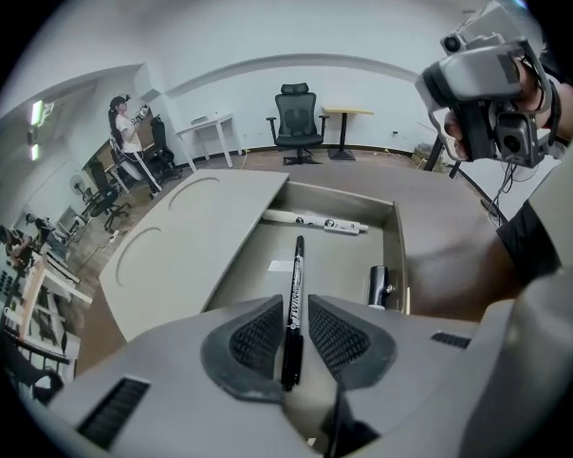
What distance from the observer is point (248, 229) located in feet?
0.407

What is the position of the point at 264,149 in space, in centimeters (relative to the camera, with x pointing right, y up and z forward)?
(-40.6, 141.2, 233.6)

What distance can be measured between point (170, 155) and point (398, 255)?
311.1 centimetres

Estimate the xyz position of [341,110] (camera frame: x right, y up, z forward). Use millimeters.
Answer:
(649, 1427, 1347)

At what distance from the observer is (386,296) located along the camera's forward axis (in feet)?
0.336

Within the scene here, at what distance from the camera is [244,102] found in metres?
1.736

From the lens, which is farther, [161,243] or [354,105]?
[354,105]

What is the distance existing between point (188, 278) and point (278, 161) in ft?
7.280

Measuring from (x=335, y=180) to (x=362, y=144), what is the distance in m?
2.559

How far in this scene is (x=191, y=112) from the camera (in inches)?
68.88

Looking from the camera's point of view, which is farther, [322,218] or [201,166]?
[201,166]

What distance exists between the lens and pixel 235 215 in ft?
0.451

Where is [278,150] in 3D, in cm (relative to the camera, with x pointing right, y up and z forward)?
(-15.2, 138.9, 233.5)

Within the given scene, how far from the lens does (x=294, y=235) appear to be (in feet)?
0.542

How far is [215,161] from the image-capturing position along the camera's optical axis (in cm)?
230.3

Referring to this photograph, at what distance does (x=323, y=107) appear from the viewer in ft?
5.182

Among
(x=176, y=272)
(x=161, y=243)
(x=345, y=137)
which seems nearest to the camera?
(x=176, y=272)

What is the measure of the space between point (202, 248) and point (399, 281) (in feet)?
0.547

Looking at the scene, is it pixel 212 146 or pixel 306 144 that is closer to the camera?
pixel 306 144

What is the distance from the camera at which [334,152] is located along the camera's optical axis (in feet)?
6.886

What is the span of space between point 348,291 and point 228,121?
2764 mm

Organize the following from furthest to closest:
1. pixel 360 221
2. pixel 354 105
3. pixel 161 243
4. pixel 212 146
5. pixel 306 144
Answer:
1. pixel 212 146
2. pixel 354 105
3. pixel 306 144
4. pixel 360 221
5. pixel 161 243

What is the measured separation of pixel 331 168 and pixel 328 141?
2.376 meters
